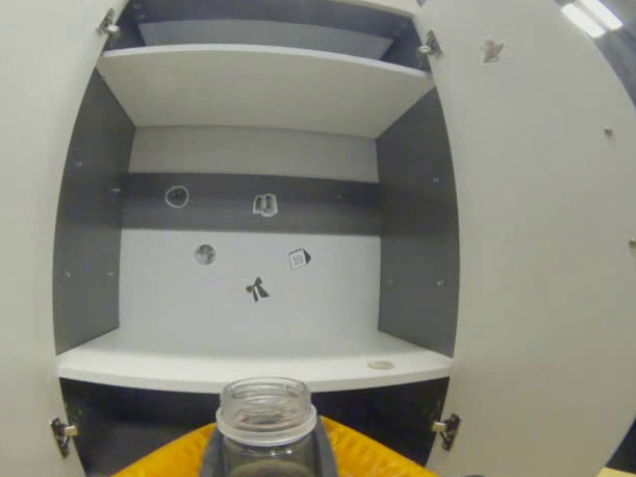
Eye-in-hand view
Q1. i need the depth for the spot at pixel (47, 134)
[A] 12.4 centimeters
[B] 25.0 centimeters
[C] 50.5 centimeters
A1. B

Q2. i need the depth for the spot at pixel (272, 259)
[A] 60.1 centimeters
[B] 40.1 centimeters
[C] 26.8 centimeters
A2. A

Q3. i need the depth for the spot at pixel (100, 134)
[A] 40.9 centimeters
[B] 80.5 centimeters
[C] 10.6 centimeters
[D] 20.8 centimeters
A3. A

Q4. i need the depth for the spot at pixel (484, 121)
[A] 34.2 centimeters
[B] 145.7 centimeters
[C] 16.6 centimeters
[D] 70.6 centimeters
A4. A

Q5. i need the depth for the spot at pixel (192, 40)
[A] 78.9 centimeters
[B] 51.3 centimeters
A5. B

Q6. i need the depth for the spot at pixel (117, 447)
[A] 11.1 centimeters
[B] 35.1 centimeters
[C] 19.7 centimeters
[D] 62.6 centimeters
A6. B

